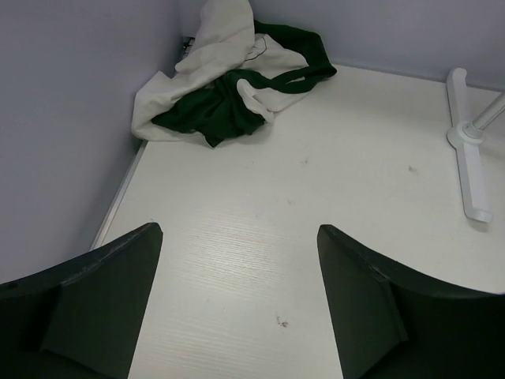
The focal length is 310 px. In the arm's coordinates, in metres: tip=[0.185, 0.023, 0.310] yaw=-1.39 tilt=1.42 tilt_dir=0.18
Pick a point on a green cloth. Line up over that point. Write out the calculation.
Green cloth: pixel (215, 112)
Spot straight below the gripper: (236, 322)
Gap right in the picture ~ -0.047 m
Gap up in the picture ~ 0.331 m
Picture right, in the arm's axes = (cos(yaw), sin(yaw)) = (cos(-1.39), sin(-1.39)) = (0.180, -0.984)
Picture up, in the arm's axes = (-sin(yaw), cos(yaw)) = (0.984, 0.180)
Move = gap right * picture right + gap up * picture up = -0.047 * (0.180, -0.984) + 0.331 * (0.984, 0.180) = (0.317, 0.106) m
Goal = tip + move = (0.185, 0.023) + (0.317, 0.106) = (0.502, 0.129) m
Length of the move = sqrt(0.317**2 + 0.106**2) = 0.334 m
Already lined up (within 0.02 m)? 0.334 >= 0.02, so no
